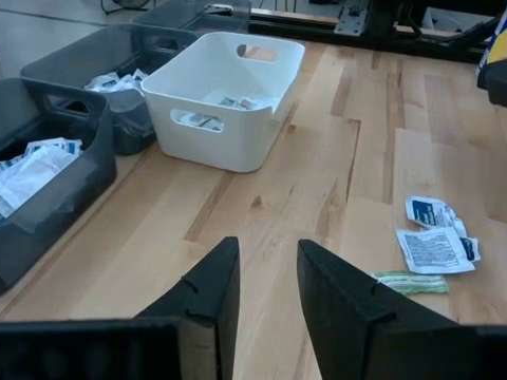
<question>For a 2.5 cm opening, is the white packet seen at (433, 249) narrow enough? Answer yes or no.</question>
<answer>No.</answer>
